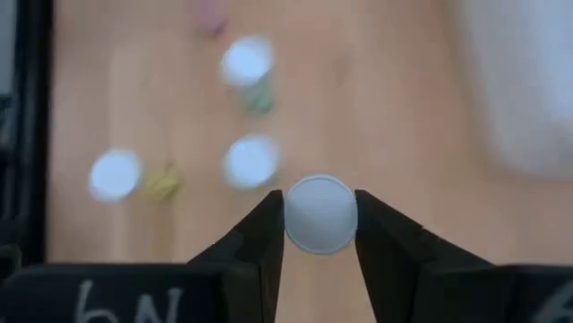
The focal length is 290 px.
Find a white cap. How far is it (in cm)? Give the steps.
Pixel: (320, 209)
Edge pixels: (321, 175), (321, 254)
Span in the image = 254 − 175 = 79 px
Real span ≈ 2.7 cm
Distance = focal length × real span ÷ span in the image = 290 × 2.7 ÷ 79 = 9.9 cm
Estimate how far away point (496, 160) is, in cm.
21.2
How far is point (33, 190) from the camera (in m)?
0.206
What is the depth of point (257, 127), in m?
0.216
